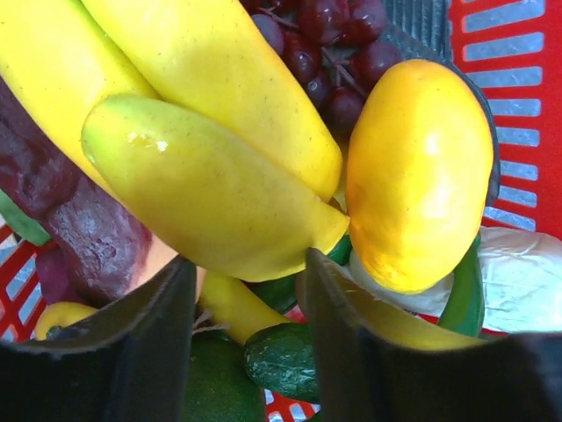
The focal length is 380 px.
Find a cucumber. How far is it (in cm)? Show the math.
Pixel: (277, 351)
Edges: (274, 326), (284, 395)
Size in pixels = √((284 − 274)² + (395 − 326)²) = 70 px
Physical size ≈ 3.4 cm
Distance from the camera = focal length × physical size ÷ size in pixels = 380 × 3.4 ÷ 70 = 18.5 cm
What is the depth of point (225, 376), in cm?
19.2
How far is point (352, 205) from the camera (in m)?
0.15
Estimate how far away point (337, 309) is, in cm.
8.9
